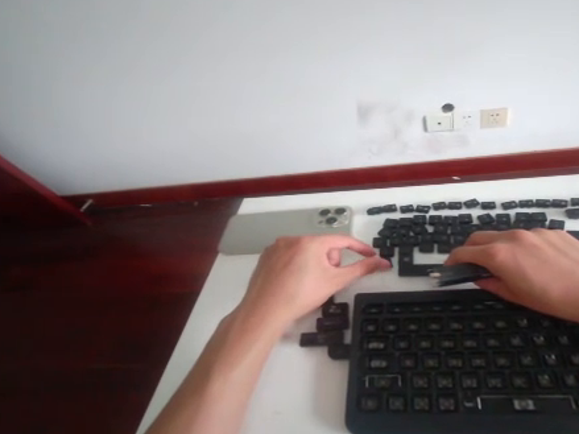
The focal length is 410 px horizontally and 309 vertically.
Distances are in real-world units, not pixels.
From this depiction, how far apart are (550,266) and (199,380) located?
28.8cm

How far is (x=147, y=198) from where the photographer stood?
2.071 m

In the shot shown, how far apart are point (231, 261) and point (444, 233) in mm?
256

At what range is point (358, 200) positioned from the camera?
51.0cm

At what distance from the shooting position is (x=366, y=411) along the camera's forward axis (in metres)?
0.325

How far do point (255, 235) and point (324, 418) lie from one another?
0.895 ft

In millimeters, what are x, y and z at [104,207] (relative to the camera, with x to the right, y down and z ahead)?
(-828, -67, 2130)

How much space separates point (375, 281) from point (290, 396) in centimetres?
14.7

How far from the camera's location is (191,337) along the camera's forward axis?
453mm

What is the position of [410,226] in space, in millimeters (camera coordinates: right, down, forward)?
(139, 15, 452)

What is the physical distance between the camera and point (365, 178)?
5.230ft

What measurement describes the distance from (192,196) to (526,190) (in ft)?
5.683

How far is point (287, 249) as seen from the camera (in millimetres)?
385

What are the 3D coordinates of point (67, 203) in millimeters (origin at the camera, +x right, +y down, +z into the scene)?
(-935, -83, 2031)

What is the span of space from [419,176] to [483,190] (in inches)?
41.88

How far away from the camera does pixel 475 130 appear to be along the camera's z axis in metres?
1.228

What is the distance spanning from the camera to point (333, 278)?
0.382m

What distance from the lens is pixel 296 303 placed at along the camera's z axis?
363 mm
